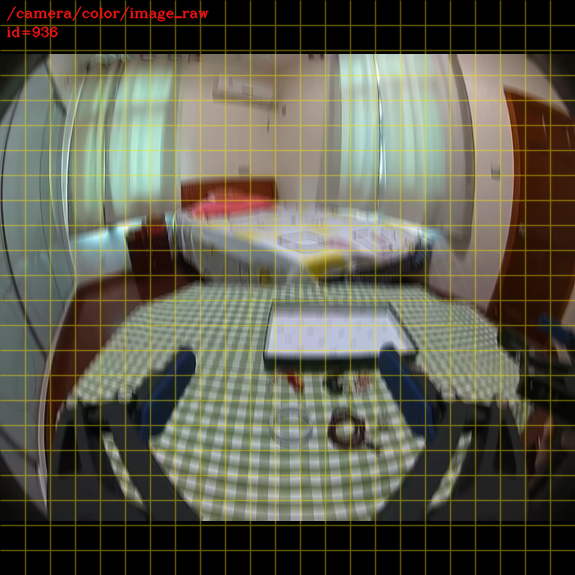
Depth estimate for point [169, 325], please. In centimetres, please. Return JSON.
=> {"estimate_cm": 53.6}
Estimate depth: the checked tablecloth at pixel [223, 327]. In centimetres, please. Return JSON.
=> {"estimate_cm": 54.1}
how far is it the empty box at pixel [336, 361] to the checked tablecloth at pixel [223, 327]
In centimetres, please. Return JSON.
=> {"estimate_cm": 29.4}
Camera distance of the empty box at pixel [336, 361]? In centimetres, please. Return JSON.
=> {"estimate_cm": 40.8}
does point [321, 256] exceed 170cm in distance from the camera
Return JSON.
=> {"estimate": false}
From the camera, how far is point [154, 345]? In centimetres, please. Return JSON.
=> {"estimate_cm": 45.9}
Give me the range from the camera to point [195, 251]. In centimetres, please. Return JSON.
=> {"estimate_cm": 168.8}
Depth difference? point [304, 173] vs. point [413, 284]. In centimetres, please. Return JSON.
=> {"estimate_cm": 69.8}
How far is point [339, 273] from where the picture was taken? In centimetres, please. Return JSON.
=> {"estimate_cm": 89.9}
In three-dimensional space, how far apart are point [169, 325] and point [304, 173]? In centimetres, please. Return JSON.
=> {"estimate_cm": 258.5}
